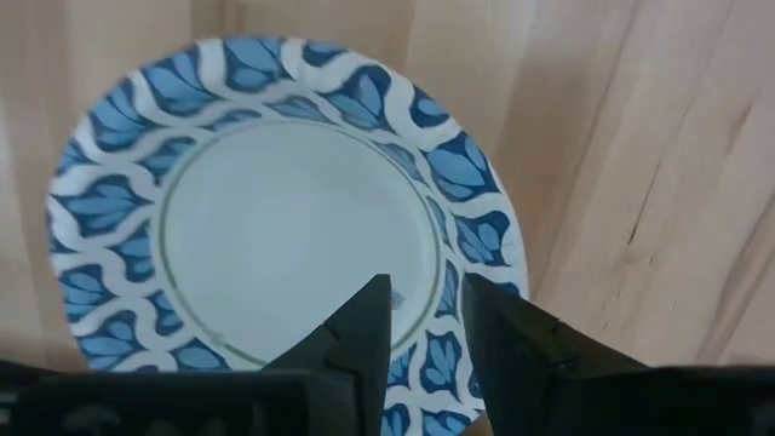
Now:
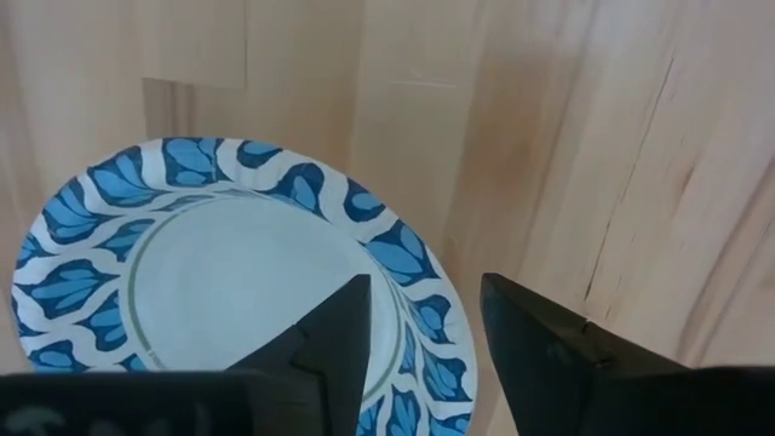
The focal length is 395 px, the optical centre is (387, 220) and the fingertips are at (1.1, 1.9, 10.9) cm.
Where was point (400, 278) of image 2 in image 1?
[461, 191]
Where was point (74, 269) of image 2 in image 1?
[112, 185]
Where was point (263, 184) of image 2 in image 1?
[327, 85]
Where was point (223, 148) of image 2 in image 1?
[287, 44]
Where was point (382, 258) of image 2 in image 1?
[444, 169]
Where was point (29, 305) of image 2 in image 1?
[65, 219]
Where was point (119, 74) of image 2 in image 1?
out of view
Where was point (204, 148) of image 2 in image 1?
[267, 44]
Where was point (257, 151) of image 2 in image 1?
[322, 50]
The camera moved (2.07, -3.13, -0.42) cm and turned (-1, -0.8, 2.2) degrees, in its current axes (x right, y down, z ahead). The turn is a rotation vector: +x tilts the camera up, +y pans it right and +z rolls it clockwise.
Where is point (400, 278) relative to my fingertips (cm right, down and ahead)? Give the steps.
Same point in image 1: (461, 191)
Lens distortion: small
Corrected for the turn = (461, 191) rotated by (1, 0.8, -2.2) degrees = (466, 181)
Parallax in y = 181 - 278 = -97 px
Pixels from centre = 181 - 220 = -39 px
Depth = (focal length · move down - pixels from centre · move ahead) / parallax = (395 · (-3.13) - (-39) · (-0.42)) / (-97) = (-1236.35 - 16.38) / (-97) = -1252.73 / (-97) = 12.9 cm
Right of the camera = (x - centre x) · depth / focal length = (400 - 387) · 12.9 / 395 = 0.4 cm
Down from the camera = (y - centre y) · depth / focal length = (278 - 220) · 12.9 / 395 = 1.9 cm
From the fingertips = (right, down, depth) - fingertips = (0.4, 1.9, 12.9) - (1.1, 1.9, 10.9) = (-0.7, 0.0, 2.0) cm
Between the fingers? no
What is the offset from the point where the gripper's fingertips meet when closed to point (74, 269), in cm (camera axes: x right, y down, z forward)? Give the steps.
Same point in image 1: (112, 185)
Lens distortion: small
Corrected for the turn = (112, 185) rotated by (1, 0.8, -2.2) degrees = (118, 189)
Parallax in y = 189 - 269 = -80 px
Pixels from centre = 189 - 220 = -31 px
Depth = (focal length · move down - pixels from centre · move ahead) / parallax = (395 · (-3.13) - (-31) · (-0.42)) / (-80) = (-1236.35 - 13.02) / (-80) = -1249.37 / (-80) = 15.6 cm
Right of the camera ≈ -12.5 cm
Down from the camera ≈ 2.0 cm
From the fingertips = (right, down, depth) - fingertips = (-12.5, 2.0, 15.6) - (1.1, 1.9, 10.9) = (-13.6, 0.1, 4.7) cm
Between the fingers? no
